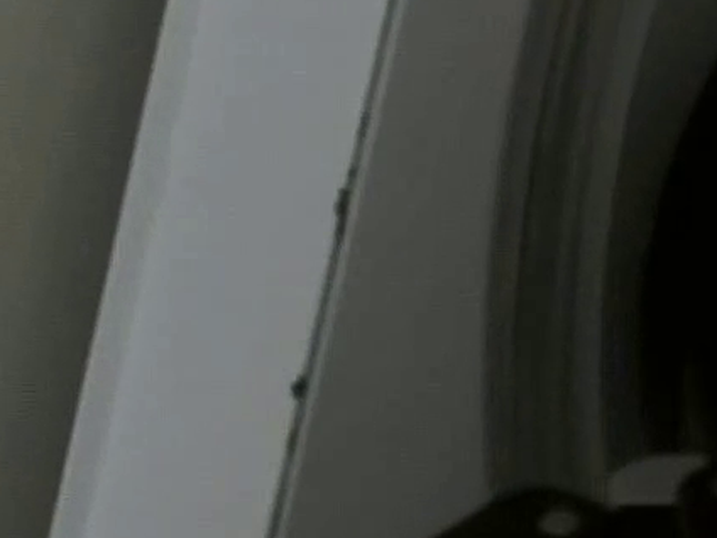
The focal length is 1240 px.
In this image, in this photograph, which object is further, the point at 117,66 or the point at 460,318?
the point at 117,66

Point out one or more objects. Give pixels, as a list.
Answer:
- clear turntable (547, 251)

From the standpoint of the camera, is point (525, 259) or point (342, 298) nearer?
point (342, 298)

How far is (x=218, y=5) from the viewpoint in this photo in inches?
6.46

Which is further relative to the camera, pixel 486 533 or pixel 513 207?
pixel 513 207

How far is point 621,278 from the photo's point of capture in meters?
0.18

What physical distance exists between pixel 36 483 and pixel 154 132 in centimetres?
5.8

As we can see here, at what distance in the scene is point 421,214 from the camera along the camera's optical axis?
15.7 centimetres

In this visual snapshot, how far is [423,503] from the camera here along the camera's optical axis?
16.5 centimetres

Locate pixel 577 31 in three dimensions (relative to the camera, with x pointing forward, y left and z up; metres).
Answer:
(0.170, -0.030, 0.033)

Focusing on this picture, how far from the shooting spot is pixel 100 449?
0.552ft

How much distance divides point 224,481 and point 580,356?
57 mm

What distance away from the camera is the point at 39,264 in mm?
184

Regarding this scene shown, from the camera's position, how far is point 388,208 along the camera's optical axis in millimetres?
153

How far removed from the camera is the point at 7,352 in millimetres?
183

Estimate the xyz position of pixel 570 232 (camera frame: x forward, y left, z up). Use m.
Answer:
(0.176, -0.031, 0.005)

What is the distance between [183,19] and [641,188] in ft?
0.23

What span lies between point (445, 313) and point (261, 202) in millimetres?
28
